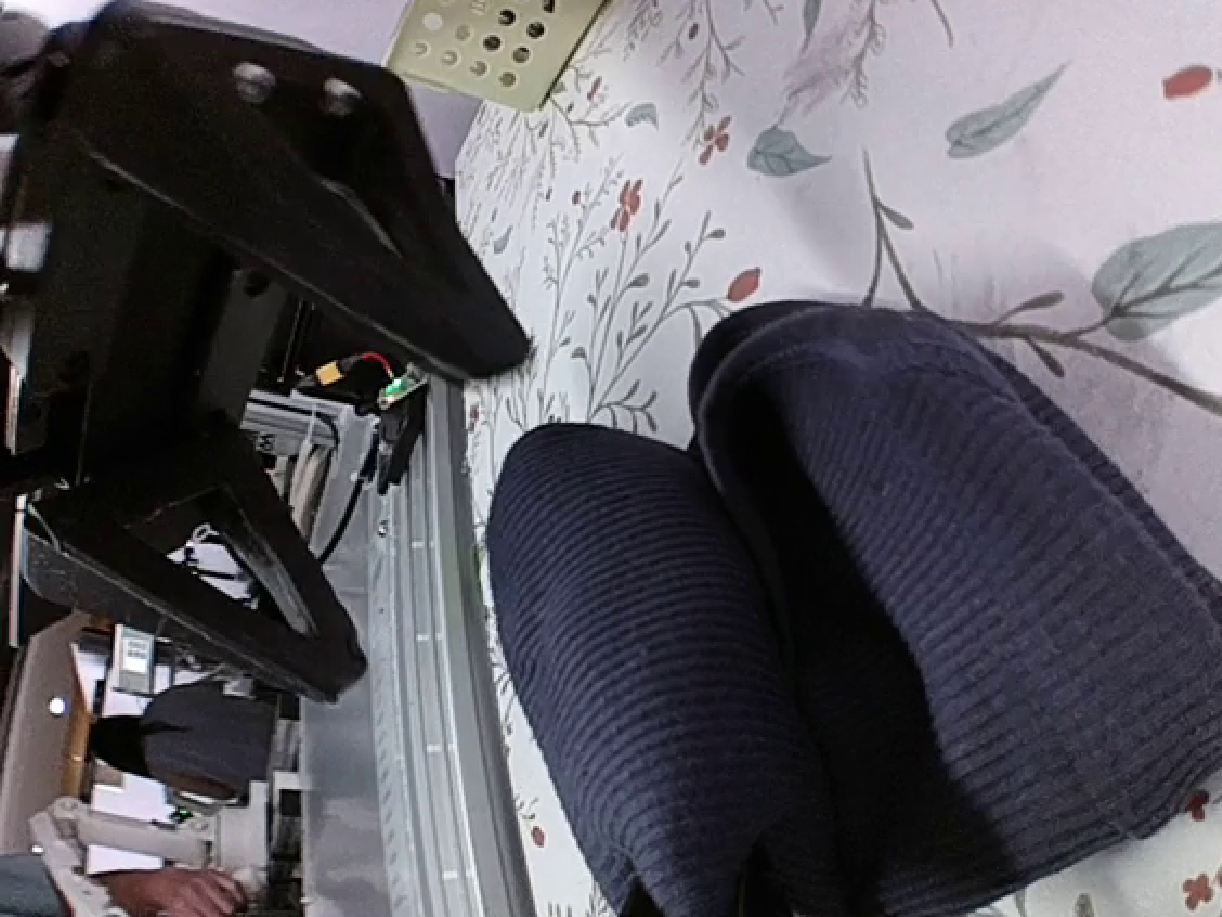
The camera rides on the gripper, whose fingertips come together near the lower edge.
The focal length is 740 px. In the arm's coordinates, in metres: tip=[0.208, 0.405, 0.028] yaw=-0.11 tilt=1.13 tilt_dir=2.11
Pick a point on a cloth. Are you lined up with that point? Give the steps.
Cloth: at (882, 640)
Spot straight below the gripper: (829, 853)
Error right in the image ≈ 0.023 m
Error up in the image ≈ 0.031 m
Image right, in the arm's axes = (cos(yaw), sin(yaw)) = (cos(-0.11), sin(-0.11)) = (0.994, -0.110)
Image up, in the arm's axes = (-sin(yaw), cos(yaw)) = (0.110, 0.994)
Move = error right × image right + error up × image up = 0.023 × (0.994, -0.110) + 0.031 × (0.110, 0.994) = (0.026, 0.028) m
Goal = tip + move = (0.208, 0.405) + (0.026, 0.028) = (0.234, 0.433) m
Distance to move = √(0.026² + 0.028²) = 0.038 m
Lined up (within 0.02 m)? 0.038 ≥ 0.02, so no
